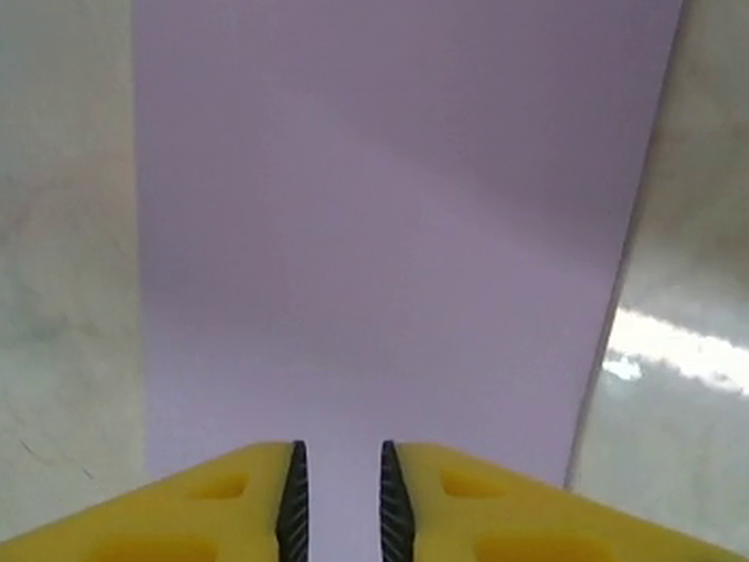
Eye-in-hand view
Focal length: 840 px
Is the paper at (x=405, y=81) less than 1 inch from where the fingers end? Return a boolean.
False
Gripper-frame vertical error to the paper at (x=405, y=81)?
Up by 1.1 inches
